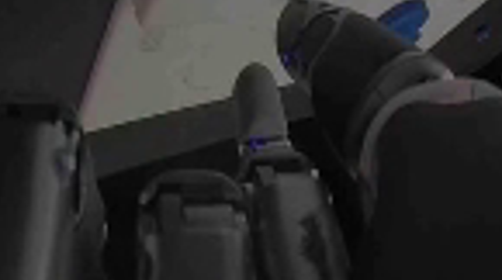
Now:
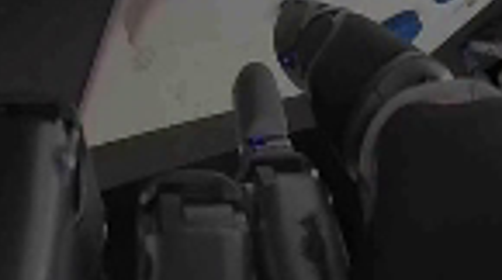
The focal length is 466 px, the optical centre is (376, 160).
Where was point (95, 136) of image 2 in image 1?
[101, 121]
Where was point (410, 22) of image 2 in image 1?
[417, 10]
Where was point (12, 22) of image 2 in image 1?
[19, 2]
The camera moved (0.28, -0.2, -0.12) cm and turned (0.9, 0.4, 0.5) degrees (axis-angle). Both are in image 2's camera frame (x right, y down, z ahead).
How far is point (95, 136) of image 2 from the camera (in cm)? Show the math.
Match in image 1: (101, 121)
Lens distortion: too large to triangulate
Depth by eye ~ 24.5 cm
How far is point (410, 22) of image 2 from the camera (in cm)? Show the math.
Match in image 1: (417, 10)
Lens distortion: too large to triangulate
Depth by eye ~ 35.1 cm
